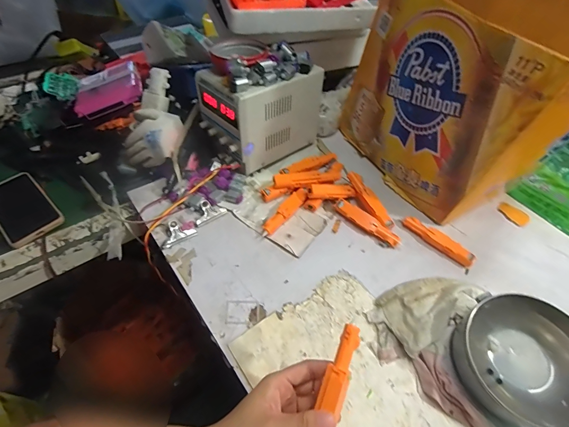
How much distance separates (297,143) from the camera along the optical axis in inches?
23.75

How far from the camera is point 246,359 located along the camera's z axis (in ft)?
1.269

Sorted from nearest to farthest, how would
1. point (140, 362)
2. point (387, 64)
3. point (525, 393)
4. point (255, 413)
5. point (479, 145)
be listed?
point (255, 413)
point (525, 393)
point (479, 145)
point (387, 64)
point (140, 362)

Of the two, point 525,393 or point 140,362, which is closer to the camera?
point 525,393

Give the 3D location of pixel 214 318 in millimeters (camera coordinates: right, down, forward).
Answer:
(-93, 140, 415)

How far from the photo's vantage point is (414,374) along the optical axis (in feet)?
1.300

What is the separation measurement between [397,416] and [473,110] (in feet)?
1.299

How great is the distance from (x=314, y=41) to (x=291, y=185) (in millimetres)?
332

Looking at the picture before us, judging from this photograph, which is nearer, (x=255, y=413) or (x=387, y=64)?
(x=255, y=413)

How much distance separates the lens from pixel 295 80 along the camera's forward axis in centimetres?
50.7

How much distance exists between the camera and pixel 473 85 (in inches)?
15.56

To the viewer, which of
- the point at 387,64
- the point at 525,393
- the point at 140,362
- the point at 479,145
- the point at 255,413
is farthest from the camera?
the point at 140,362

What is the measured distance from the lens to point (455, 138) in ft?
1.466

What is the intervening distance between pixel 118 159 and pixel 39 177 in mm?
140

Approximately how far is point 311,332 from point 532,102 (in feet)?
1.273

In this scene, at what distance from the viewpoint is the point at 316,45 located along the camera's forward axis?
657 mm

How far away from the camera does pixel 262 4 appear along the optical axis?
1.833 ft

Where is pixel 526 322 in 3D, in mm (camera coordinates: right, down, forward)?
(294, 133, 378)

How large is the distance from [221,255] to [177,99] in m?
0.329

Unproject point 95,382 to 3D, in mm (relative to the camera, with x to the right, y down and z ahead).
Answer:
(-442, 395, 726)

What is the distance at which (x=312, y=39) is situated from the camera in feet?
2.089

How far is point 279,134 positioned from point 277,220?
0.159 meters

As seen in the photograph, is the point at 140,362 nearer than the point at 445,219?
No
